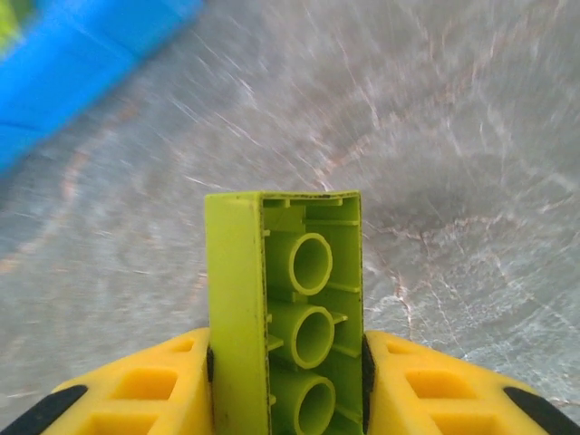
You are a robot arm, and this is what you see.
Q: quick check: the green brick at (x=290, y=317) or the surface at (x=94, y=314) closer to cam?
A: The green brick at (x=290, y=317) is in front.
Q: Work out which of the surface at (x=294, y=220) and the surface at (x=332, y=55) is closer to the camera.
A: the surface at (x=294, y=220)
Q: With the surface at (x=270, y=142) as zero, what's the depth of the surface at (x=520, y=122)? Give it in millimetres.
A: That's about -35 mm.
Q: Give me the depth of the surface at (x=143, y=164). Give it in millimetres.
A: Looks like 191 mm.
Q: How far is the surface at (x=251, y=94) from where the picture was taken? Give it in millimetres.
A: That's 169 mm.
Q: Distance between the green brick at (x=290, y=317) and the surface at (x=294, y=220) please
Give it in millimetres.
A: They're about 26 mm apart.
